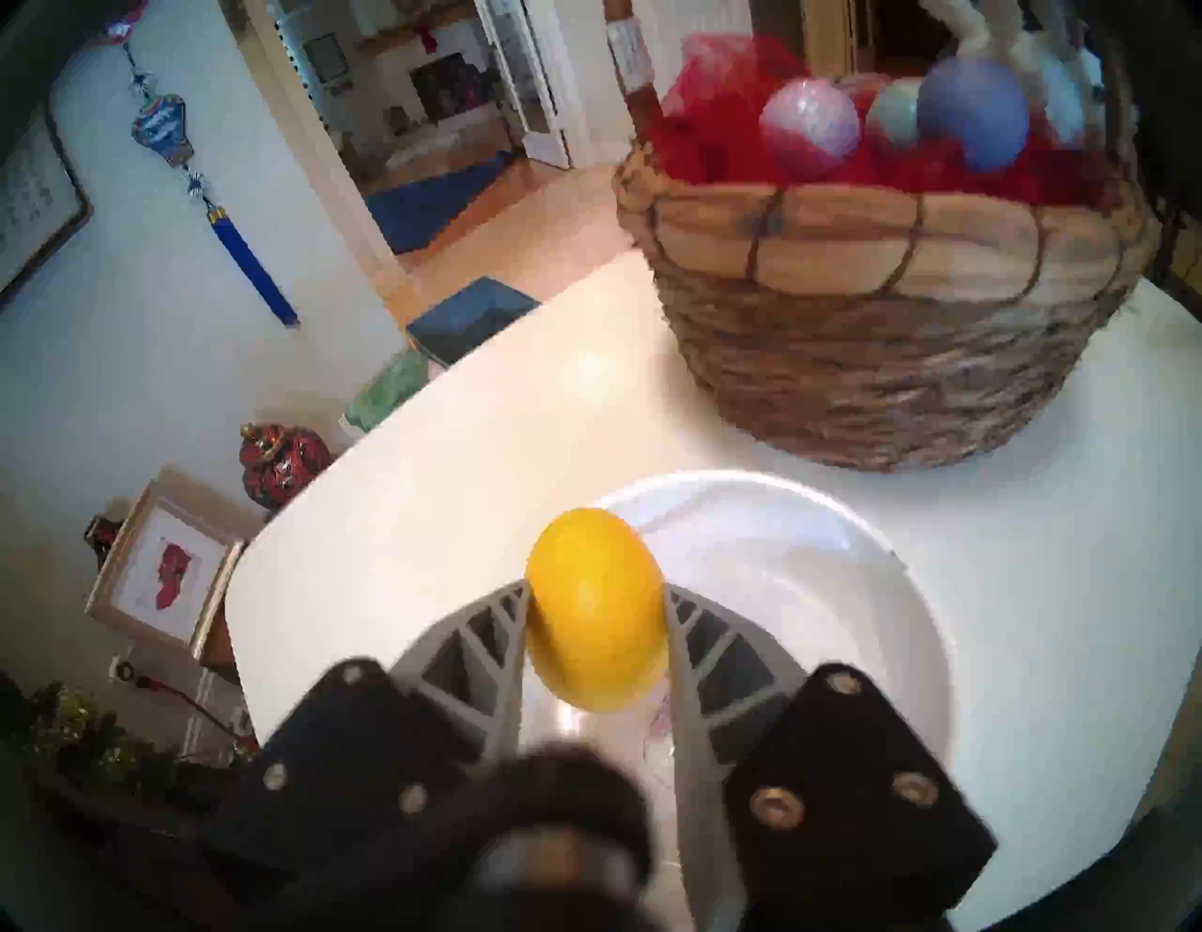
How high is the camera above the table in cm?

approximately 19.0 cm

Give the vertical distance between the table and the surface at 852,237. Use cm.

approximately 12.2 cm

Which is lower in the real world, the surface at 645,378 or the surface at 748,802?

the surface at 645,378

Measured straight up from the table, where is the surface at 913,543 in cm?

approximately 0.0 cm

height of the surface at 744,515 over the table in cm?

approximately 4.3 cm

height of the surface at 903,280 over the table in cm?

approximately 11.2 cm

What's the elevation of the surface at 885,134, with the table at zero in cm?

approximately 12.3 cm

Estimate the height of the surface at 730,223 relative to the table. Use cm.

approximately 12.2 cm

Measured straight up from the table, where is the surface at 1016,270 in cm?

approximately 11.6 cm

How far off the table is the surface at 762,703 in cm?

approximately 9.9 cm

